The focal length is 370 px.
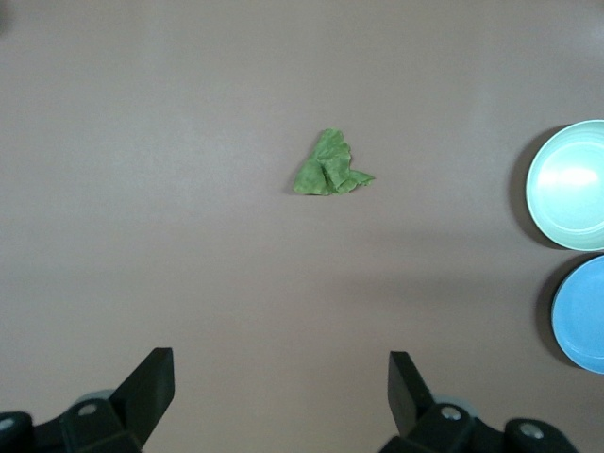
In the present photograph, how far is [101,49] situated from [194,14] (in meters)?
0.157

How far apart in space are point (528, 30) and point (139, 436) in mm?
696

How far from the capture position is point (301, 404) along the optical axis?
620 mm

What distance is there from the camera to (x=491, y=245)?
0.588 meters

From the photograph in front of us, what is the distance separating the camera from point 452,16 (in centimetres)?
55.4

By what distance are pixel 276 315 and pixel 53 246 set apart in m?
0.387

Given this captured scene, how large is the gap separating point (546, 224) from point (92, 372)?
2.593 ft

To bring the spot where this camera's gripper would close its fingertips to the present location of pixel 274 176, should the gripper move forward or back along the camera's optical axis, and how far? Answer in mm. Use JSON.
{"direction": "forward", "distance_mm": 419}

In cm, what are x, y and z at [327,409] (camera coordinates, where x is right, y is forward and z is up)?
(3.7, 62.0, -30.4)

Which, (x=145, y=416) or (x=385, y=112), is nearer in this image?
(x=145, y=416)

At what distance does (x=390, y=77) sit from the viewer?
565mm

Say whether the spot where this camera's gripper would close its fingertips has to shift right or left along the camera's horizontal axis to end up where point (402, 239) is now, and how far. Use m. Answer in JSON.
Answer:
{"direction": "right", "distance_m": 0.167}

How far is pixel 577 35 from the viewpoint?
0.553 meters

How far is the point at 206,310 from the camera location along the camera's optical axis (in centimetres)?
60.7

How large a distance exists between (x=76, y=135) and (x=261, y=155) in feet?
0.981

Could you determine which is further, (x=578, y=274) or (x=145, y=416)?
(x=578, y=274)

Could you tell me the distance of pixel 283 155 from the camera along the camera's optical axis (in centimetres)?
58.0

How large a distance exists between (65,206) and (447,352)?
675mm

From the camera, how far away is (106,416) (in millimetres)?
107

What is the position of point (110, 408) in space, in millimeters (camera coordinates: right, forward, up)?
(-59, 110, -54)

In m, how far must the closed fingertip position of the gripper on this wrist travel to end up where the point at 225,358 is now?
0.491

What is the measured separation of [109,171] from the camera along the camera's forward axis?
1.924ft

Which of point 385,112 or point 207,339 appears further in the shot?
point 207,339

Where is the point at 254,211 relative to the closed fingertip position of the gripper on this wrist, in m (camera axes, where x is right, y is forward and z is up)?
(-0.071, 0.425, 0.092)

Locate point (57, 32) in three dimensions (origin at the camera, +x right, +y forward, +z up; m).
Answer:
(-0.387, 0.566, 0.309)
